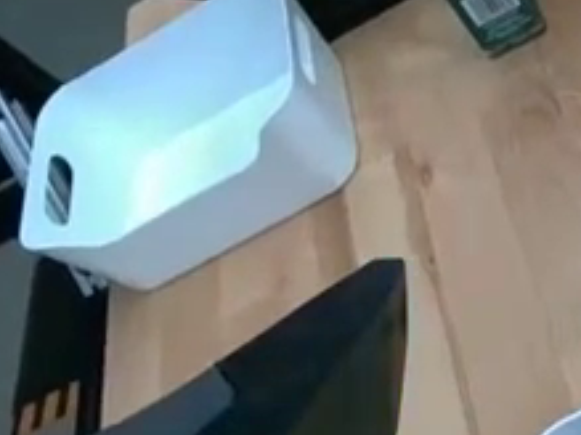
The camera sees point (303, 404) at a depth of 7.1 centimetres.
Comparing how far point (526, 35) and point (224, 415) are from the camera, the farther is point (526, 35).
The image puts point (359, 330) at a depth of 8.4 centimetres.
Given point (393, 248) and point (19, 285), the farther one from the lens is point (19, 285).
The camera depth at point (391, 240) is 49.0 centimetres.
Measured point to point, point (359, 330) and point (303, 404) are 1.4 centimetres apart.
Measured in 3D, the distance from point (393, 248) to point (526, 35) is 14.9 centimetres.
